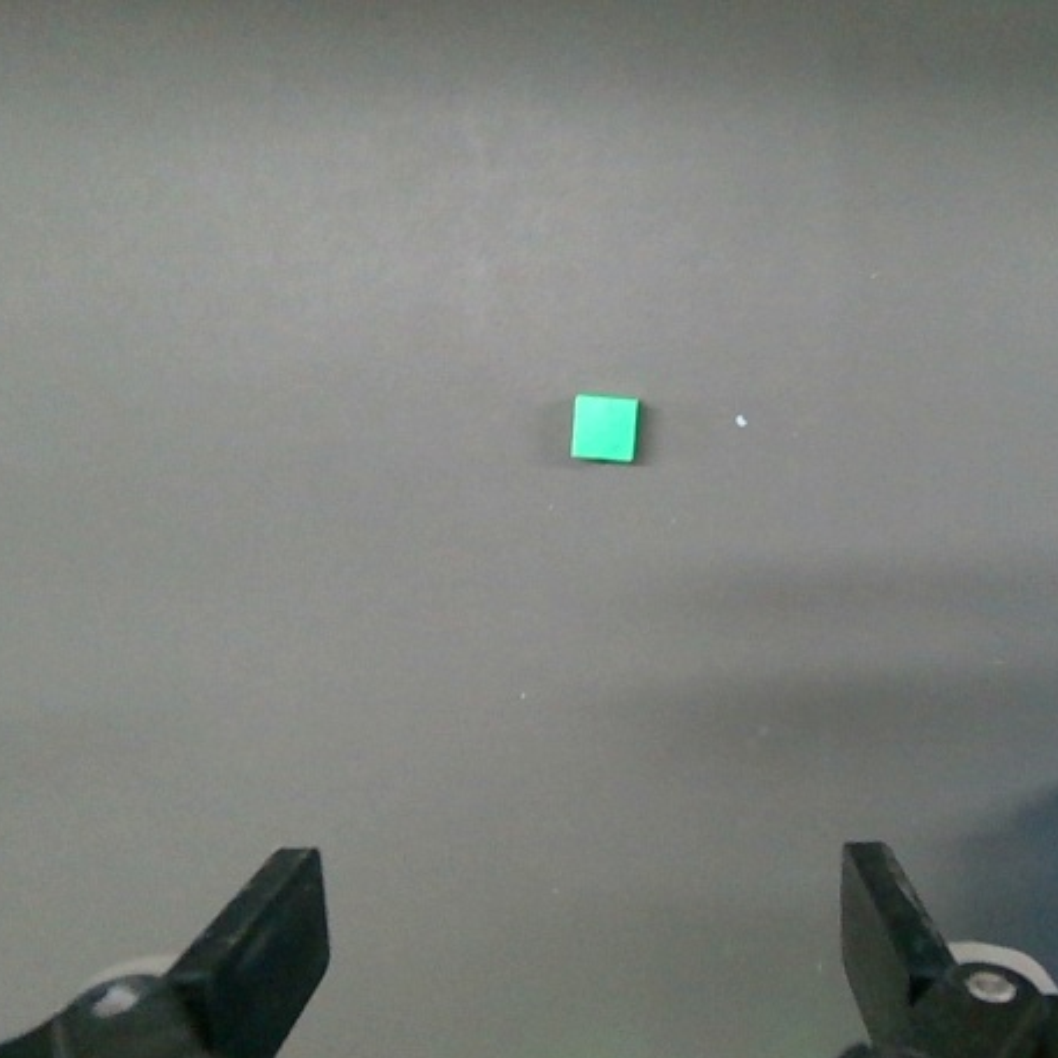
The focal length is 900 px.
In reality, the green cube is 39 millimeters wide.
Relative to the camera, the green cube sits at a depth of 521 millimeters.
